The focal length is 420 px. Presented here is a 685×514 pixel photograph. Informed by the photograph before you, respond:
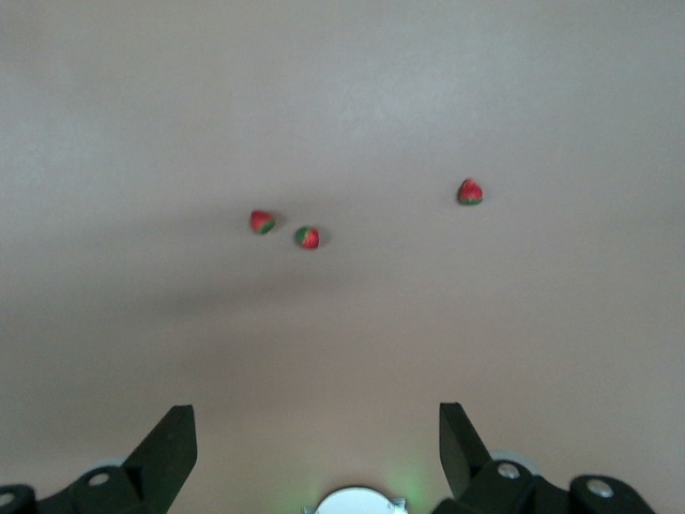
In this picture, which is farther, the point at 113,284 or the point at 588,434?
the point at 588,434

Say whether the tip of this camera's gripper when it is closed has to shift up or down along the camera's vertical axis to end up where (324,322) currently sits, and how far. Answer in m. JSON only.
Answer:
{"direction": "down", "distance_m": 0.041}

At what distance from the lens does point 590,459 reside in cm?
72.8

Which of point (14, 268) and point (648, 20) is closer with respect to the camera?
point (648, 20)

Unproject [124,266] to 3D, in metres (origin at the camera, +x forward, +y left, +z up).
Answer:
(0.621, 0.333, -0.011)

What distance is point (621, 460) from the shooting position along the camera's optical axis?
730 mm

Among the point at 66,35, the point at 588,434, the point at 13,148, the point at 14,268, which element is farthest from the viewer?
the point at 588,434

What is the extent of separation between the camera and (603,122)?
57.4 cm

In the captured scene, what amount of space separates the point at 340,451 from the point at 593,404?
438 mm

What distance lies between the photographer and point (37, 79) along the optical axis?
0.550 m

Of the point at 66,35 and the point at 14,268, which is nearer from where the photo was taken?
the point at 66,35

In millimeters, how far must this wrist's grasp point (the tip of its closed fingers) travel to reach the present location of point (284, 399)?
557

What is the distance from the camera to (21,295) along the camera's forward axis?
2.068 ft

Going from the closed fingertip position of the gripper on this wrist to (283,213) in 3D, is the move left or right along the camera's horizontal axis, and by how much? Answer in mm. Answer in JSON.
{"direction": "left", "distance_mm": 80}

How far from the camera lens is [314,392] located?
26.88 inches

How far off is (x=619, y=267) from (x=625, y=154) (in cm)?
16.8

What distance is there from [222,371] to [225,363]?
15 mm

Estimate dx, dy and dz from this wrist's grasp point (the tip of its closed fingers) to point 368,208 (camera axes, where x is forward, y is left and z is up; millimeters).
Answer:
(440, -45, 133)

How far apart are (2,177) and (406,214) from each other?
57.9 cm

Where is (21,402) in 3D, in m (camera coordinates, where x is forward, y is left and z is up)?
(0.677, 0.533, -0.237)

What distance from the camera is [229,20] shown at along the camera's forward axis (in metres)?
0.535

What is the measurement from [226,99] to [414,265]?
35.6 centimetres

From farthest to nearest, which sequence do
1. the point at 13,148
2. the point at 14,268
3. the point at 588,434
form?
1. the point at 588,434
2. the point at 14,268
3. the point at 13,148

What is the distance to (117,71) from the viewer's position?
21.60 inches

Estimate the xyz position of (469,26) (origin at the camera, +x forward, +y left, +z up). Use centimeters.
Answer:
(54.0, -16.3, 30.6)

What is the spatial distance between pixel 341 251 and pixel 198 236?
213 mm

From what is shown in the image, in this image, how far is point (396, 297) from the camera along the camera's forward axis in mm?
641
